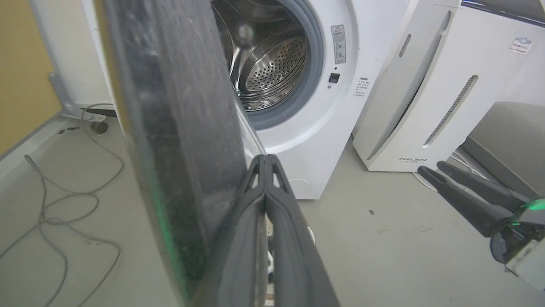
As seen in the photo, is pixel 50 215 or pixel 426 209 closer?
pixel 50 215

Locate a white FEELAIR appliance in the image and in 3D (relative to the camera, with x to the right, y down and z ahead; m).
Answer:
(425, 107), at (0.568, -0.148, 0.734)

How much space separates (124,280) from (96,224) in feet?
0.742

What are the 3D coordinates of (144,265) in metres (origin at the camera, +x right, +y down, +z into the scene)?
(-0.348, 0.328, 0.565)

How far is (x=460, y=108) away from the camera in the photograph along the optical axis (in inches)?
29.27

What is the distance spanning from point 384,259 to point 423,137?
1.677ft

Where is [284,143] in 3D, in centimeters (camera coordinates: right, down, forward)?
(4.3, -1.1, 60.8)

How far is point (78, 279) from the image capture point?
1.695ft

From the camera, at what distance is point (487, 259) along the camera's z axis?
2.264ft

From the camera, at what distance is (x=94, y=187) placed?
740 millimetres

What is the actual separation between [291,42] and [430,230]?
872 millimetres

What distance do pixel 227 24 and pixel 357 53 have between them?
1.638ft

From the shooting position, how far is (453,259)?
68.1 cm

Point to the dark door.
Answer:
(183, 128)

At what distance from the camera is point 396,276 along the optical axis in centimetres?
62.5

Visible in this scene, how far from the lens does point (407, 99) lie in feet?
2.485

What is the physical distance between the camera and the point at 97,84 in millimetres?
951

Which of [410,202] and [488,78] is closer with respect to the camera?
[488,78]

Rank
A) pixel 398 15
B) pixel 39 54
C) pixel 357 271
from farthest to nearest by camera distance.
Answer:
pixel 39 54 → pixel 357 271 → pixel 398 15
